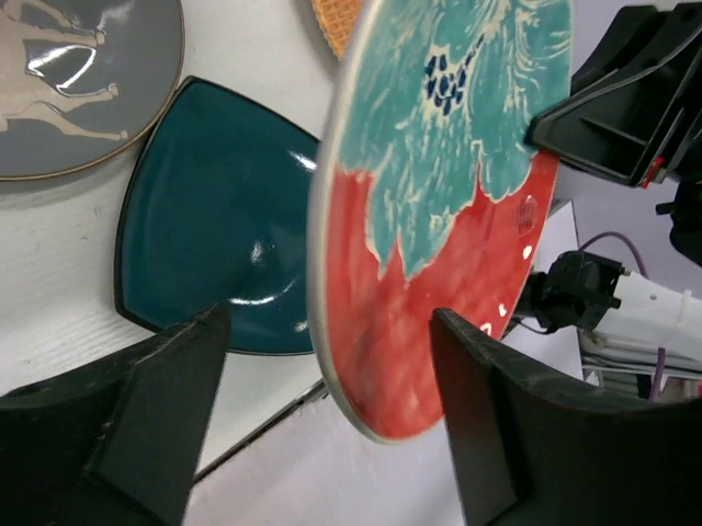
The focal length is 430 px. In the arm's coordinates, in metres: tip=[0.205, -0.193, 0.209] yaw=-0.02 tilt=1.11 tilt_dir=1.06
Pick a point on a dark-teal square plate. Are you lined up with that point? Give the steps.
Dark-teal square plate: at (213, 221)
Going straight down, the gripper lands at: (327, 315)
Offset right in the image ≈ 0.045 m (measured in the arm's xy plane; from this camera angle, the point appears left of the landing spot)
Offset up in the image ≈ 0.054 m
Image right, in the arm's axes = (cos(yaw), sin(yaw)) = (cos(-0.02), sin(-0.02)) = (1.000, -0.020)
Image up, in the arm's axes = (-sin(yaw), cos(yaw)) = (0.020, 1.000)
Move = offset right * image right + offset up * image up = 0.045 * (1.000, -0.020) + 0.054 * (0.020, 1.000) = (0.046, 0.053) m
New position = tip + move = (0.205, -0.193) + (0.046, 0.053) = (0.251, -0.140) m
Length of the move = sqrt(0.046^2 + 0.053^2) = 0.070 m
Lined up (within 0.02 m)? 0.070 >= 0.02, so no
